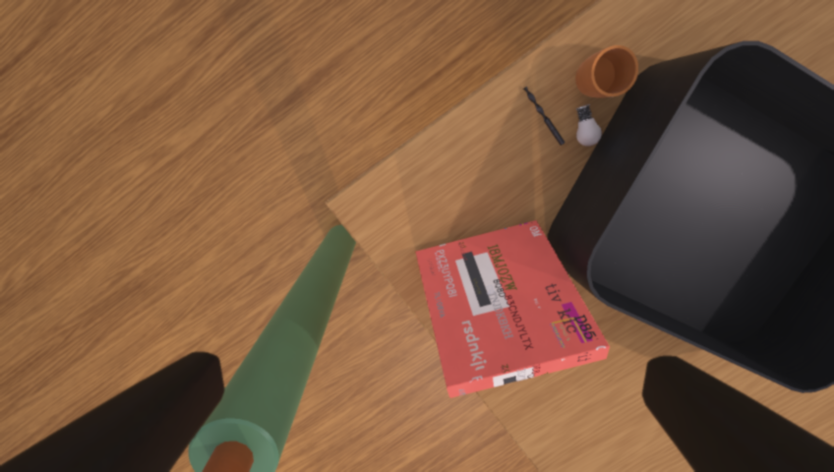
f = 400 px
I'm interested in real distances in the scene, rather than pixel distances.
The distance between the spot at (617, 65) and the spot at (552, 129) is 71 millimetres.
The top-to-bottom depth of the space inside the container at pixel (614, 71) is 28 millimetres.
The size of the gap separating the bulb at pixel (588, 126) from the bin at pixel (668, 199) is 6 millimetres.
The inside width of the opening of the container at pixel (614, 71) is 33 millimetres.
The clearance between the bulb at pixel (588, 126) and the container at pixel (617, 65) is 6 millimetres.
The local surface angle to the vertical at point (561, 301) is 29°.
